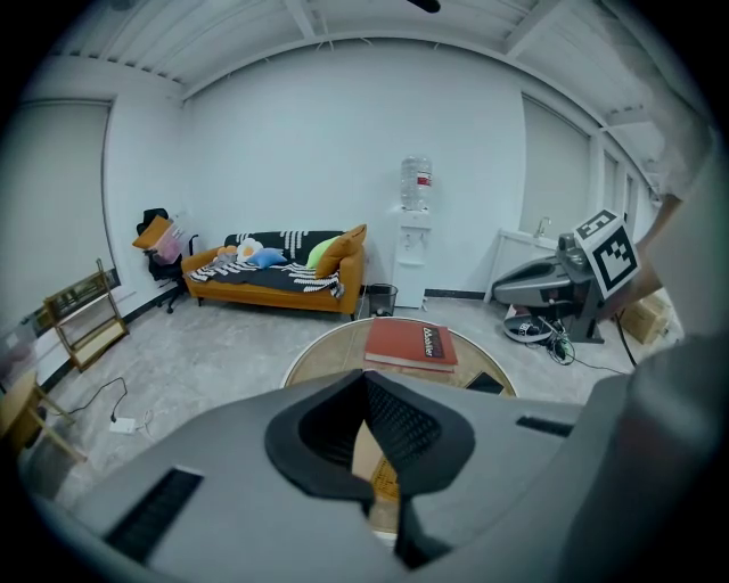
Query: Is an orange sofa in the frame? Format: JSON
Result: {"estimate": true}
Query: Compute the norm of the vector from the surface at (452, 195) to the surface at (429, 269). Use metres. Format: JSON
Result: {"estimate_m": 0.77}
